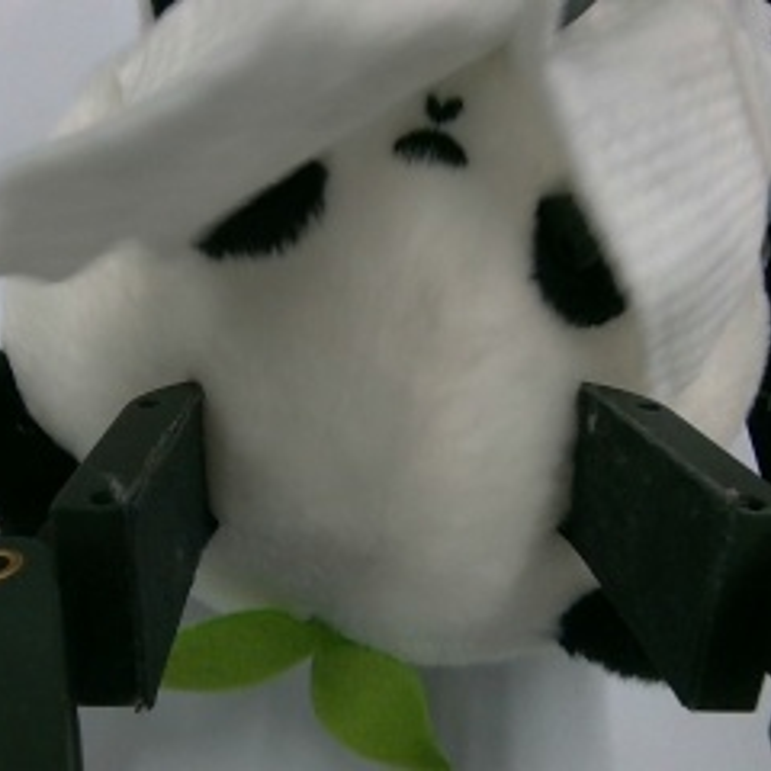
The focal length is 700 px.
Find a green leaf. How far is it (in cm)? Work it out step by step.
Pixel: (229, 650)
Opposite edges: (234, 614), (248, 686)
Apparent size = √((248 - 234)² + (686 - 614)²) = 73 px
True size ≈ 1.3 cm
Depth = focal length × true size / apparent size = 700 × 1.3 / 73 = 12.5 cm
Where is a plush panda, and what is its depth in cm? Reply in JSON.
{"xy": [387, 216], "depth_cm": 10.1}
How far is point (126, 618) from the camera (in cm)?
6.9
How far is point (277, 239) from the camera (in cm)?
9.2
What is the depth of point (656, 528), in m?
0.078
